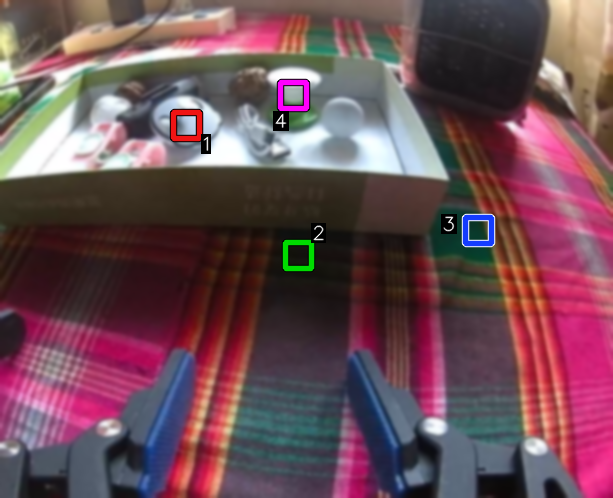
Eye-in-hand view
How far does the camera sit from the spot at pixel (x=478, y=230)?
7.0 inches
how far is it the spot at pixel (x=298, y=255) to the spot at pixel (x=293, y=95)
4.4 inches
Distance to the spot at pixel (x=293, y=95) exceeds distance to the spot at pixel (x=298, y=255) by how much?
2.1 inches
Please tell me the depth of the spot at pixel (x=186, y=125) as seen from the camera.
7.8 inches
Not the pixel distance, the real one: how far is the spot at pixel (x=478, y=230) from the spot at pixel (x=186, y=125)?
7.0 inches
